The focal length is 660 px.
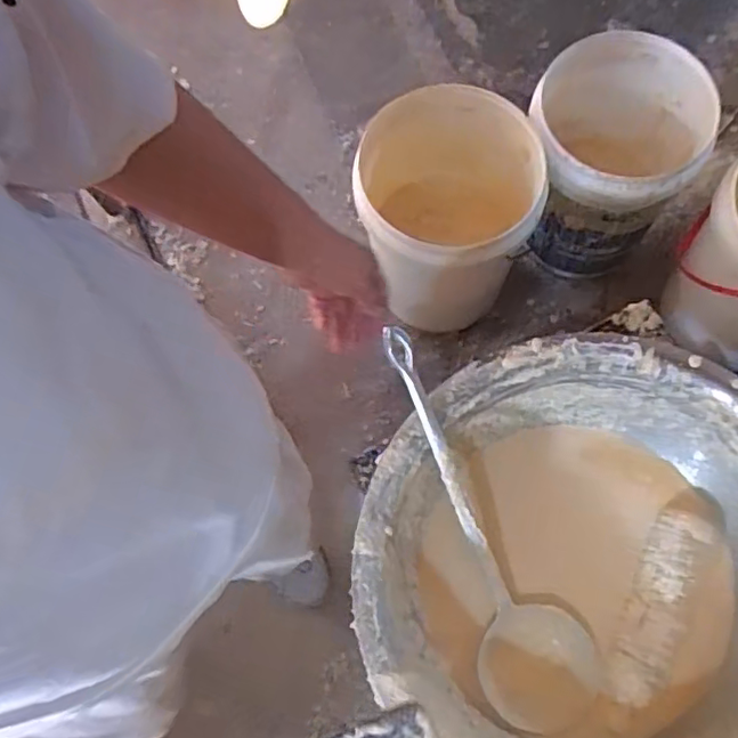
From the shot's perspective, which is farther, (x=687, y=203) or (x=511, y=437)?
(x=687, y=203)

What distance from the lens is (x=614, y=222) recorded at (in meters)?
1.22

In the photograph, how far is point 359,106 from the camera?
1526 millimetres

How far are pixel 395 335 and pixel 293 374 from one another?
2.739 ft

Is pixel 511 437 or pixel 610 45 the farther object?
pixel 610 45

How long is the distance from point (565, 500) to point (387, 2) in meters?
1.36

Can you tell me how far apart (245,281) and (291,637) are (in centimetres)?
75.1

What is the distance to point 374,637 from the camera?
54.3 centimetres

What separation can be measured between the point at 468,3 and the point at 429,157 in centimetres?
57.4

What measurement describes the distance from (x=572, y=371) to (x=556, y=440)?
119mm

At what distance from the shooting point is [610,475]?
2.385ft

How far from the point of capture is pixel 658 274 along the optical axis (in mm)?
1369

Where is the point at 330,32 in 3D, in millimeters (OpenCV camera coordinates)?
(-87, -791, 1652)

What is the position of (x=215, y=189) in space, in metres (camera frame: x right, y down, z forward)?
(-0.111, -0.129, 0.502)

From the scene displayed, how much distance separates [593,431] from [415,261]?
1.481ft

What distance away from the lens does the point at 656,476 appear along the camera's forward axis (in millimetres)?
706

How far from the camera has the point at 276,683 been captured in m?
1.19

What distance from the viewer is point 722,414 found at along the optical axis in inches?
24.61

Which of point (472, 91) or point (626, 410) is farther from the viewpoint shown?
point (472, 91)

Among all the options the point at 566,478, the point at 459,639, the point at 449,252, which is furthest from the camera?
the point at 449,252

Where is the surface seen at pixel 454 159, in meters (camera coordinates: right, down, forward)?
(0.157, -0.374, 1.222)

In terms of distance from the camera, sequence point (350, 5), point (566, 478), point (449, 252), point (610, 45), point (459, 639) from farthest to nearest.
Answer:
point (350, 5) > point (610, 45) > point (449, 252) > point (566, 478) > point (459, 639)

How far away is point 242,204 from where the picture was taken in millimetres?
519
